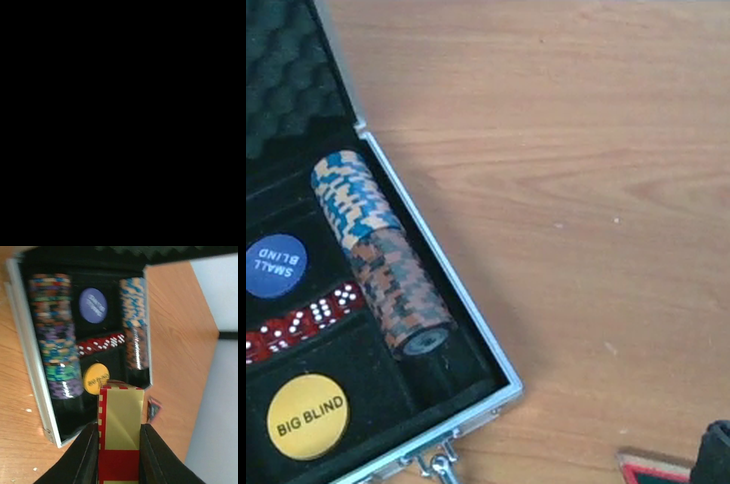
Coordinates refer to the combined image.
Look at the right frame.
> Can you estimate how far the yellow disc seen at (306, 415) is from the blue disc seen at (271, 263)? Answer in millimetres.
Close to 107 mm.
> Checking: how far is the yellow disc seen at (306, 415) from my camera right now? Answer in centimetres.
I'd estimate 32.4 cm.
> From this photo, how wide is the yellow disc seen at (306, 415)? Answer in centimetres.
It's about 4.7 cm across.
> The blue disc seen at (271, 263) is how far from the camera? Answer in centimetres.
The blue disc seen at (271, 263) sits about 38.4 cm away.
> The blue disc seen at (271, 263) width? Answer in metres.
Somewhere near 0.046 m.
